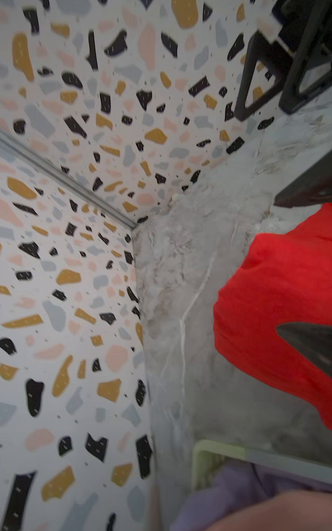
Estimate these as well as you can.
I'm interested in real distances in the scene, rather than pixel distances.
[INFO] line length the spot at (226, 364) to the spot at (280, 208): 32.6 centimetres
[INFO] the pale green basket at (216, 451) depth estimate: 29.4 centimetres
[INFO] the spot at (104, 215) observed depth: 72.0 centimetres
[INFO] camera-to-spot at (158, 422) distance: 37.9 centimetres
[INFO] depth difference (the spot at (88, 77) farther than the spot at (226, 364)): 13.0 centimetres
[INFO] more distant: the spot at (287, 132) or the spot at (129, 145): The spot at (129, 145)
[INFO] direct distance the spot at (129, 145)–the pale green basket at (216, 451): 72.4 centimetres
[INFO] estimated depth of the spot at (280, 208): 41.1 centimetres
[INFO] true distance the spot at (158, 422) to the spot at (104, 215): 61.8 centimetres
